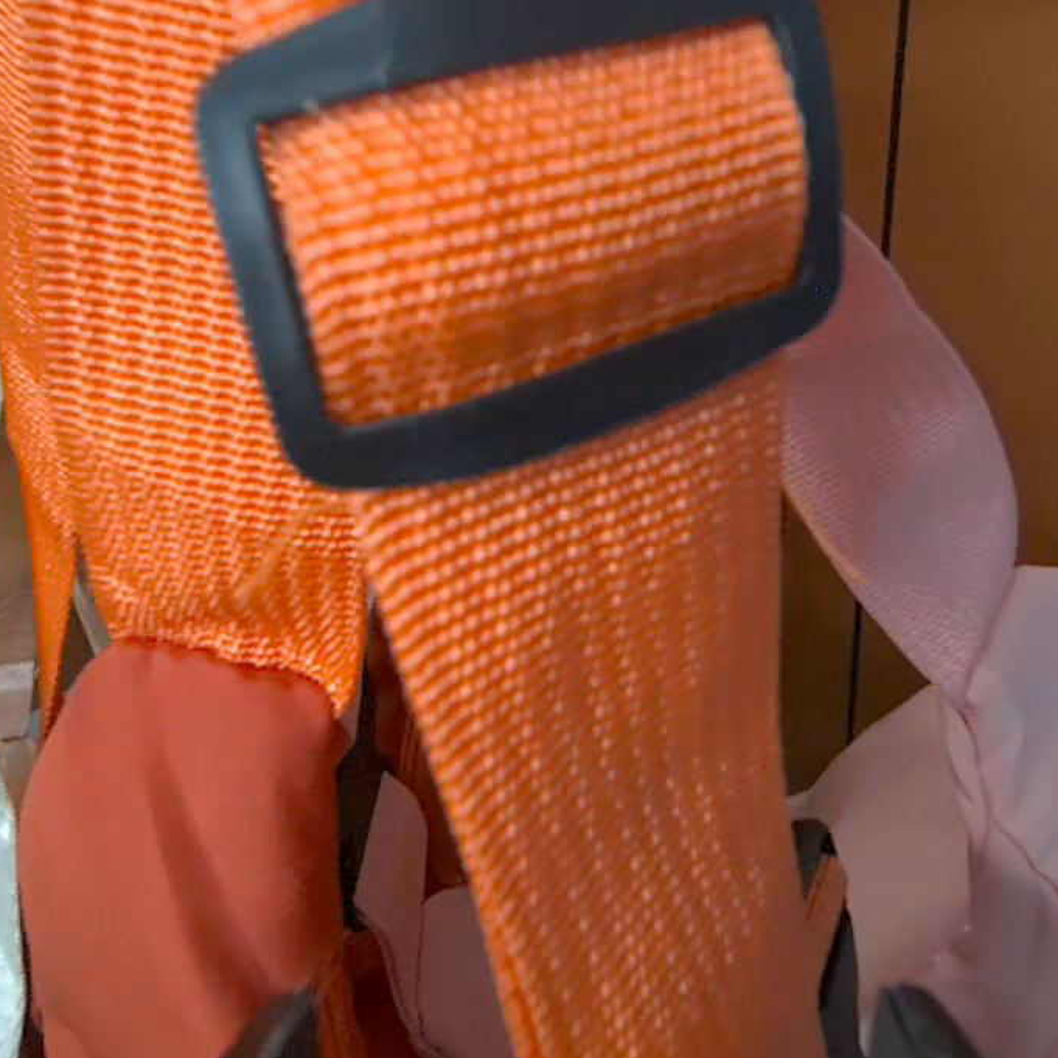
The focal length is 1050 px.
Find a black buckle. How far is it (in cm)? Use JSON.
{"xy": [437, 28], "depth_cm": 6.7}
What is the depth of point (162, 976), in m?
0.144
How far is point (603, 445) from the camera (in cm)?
7.9
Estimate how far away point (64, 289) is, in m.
0.111
